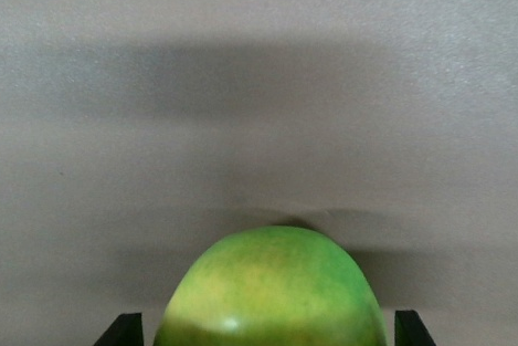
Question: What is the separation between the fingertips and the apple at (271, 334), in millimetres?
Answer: Close to 44 millimetres.

